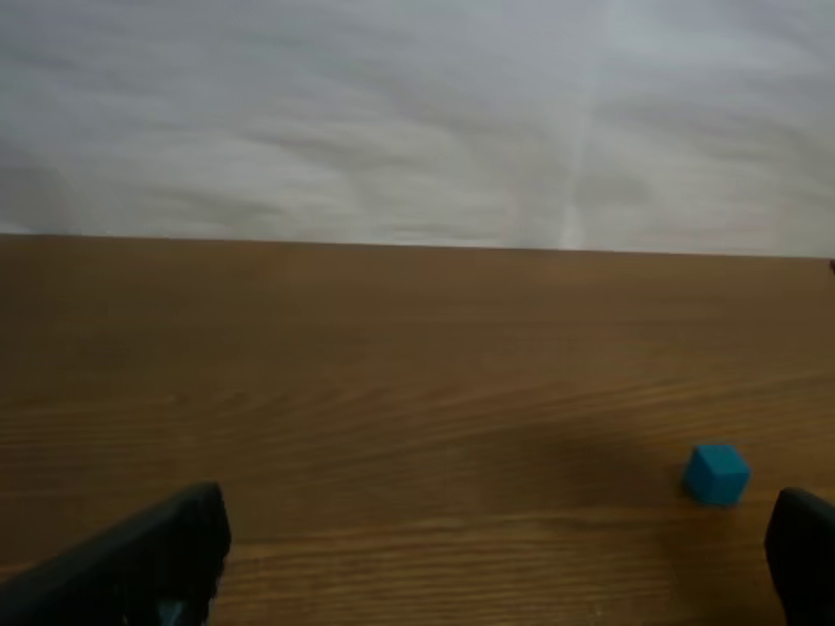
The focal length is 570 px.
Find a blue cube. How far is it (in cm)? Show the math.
Pixel: (717, 472)
Edge pixels: (705, 501), (729, 446)
Span in pixels = √((729 − 705)² + (501 − 446)²) = 60 px
Real span ≈ 3.9 cm
Depth = focal length × real span ÷ span in pixels = 570 × 3.9 ÷ 60 = 37.0 cm
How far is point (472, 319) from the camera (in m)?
0.515
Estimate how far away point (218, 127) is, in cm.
54.0
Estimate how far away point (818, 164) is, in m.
0.701
